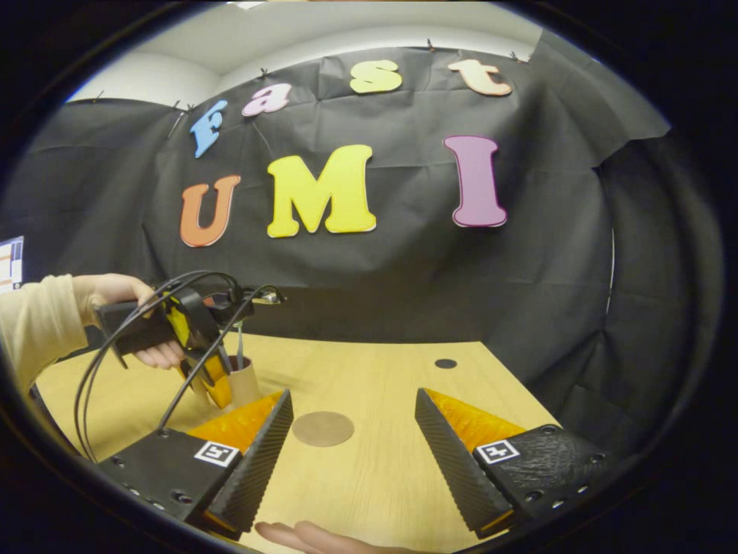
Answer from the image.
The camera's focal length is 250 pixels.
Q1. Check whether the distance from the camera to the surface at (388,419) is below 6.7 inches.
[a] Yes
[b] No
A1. b

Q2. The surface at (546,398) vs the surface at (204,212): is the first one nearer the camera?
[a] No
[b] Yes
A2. b

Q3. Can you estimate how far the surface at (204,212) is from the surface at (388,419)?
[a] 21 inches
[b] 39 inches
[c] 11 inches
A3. b

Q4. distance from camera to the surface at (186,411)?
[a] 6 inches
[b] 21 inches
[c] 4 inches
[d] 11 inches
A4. d

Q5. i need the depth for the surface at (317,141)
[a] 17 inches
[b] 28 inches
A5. b

